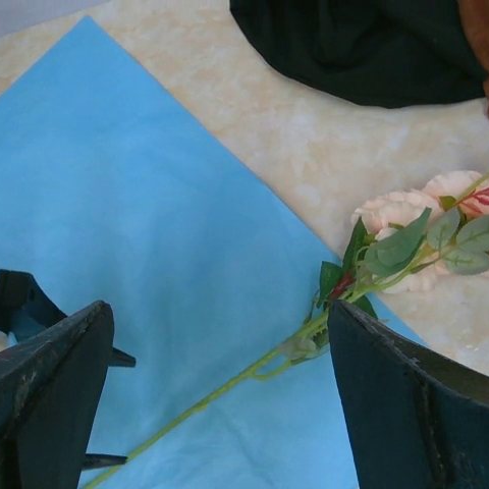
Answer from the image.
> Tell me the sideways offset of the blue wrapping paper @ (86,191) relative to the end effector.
left by 0.141 metres
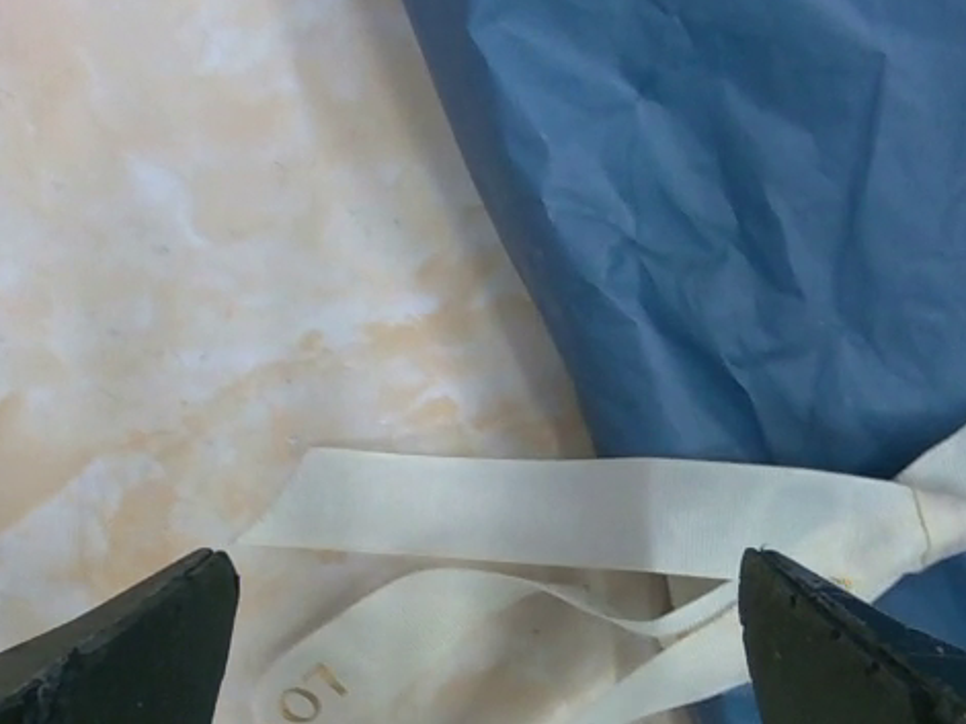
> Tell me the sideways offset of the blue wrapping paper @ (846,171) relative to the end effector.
right by 0.075 metres
